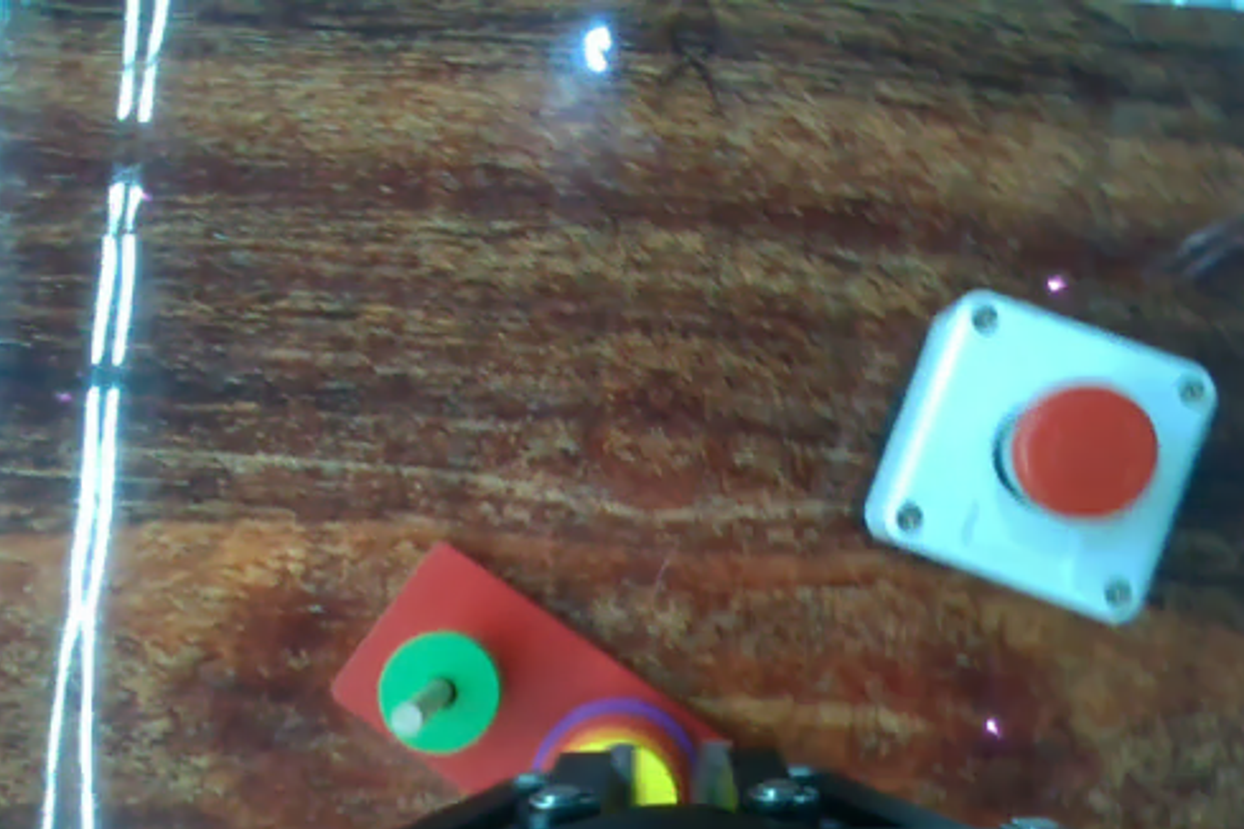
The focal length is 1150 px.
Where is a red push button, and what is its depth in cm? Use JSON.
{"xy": [1085, 433], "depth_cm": 27.0}
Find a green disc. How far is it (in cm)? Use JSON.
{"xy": [436, 657], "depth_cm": 32.3}
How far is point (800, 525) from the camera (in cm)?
36.4
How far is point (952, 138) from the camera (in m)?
0.368
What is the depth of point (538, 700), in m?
0.353
